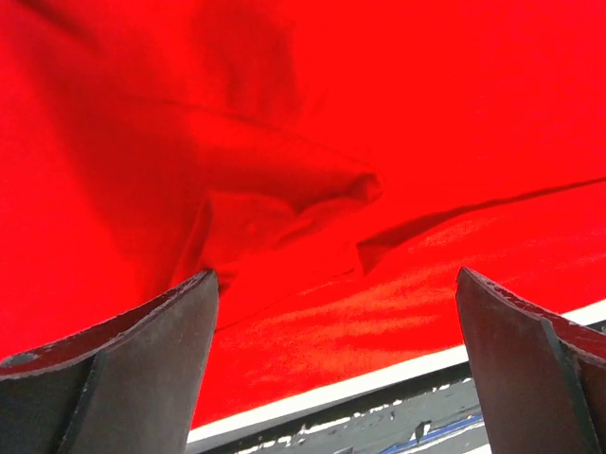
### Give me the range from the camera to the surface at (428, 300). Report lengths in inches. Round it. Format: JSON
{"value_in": 10}

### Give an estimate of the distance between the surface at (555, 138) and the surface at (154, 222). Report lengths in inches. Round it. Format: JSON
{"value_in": 8}

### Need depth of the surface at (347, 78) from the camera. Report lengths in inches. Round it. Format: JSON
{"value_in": 6}

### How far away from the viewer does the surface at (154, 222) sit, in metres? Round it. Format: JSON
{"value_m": 0.17}

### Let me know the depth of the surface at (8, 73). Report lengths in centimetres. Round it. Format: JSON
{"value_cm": 13}

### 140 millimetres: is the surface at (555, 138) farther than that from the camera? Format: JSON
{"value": true}

